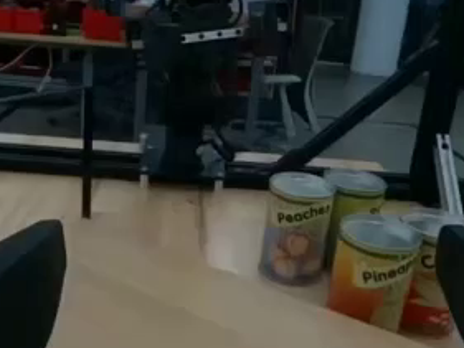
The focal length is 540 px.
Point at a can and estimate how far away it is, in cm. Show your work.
Location: (378, 244)
Edges: (336, 259), (410, 278)
Span in the image = √((410 − 336)² + (278 − 259)²) = 76 px
True span ≈ 6.2 cm
Distance = focal length × true span ÷ span in the image = 540 × 6.2 ÷ 76 = 44.1 cm
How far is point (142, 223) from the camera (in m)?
0.650
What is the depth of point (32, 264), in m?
0.088
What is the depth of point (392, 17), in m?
5.290
